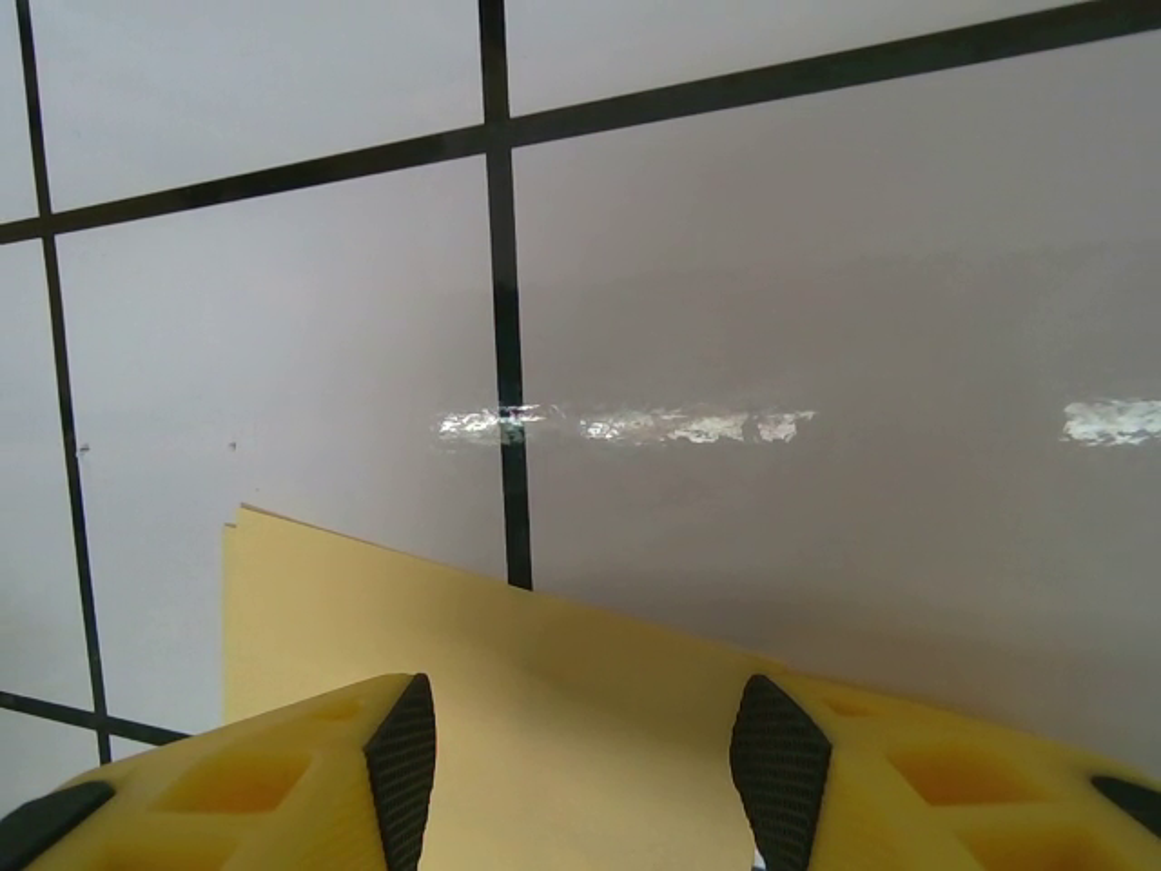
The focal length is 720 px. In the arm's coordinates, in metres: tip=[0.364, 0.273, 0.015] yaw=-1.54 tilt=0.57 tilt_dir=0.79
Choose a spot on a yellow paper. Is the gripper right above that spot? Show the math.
Yellow paper: pixel (586, 717)
Where the gripper would land: (614, 689)
Error right in the image ≈ -0.004 m
Error up in the image ≈ -0.005 m
Image right, in the arm's axes = (cos(yaw), sin(yaw)) = (cos(-1.54), sin(-1.54)) = (0.031, -1.000)
Image up, in the arm's axes = (-sin(yaw), cos(yaw)) = (1.000, 0.031)
Move = error right × image right + error up × image up = -0.004 × (0.031, -1.000) + (-0.005) × (1.000, 0.031) = (-0.005, 0.004) m
New position = tip + move = (0.364, 0.273) + (-0.005, 0.004) = (0.359, 0.277) m
Length of the move = √((-0.005)² + 0.004²) = 0.006 m
Lined up (within 0.02 m)? 0.006 < 0.02, so yes
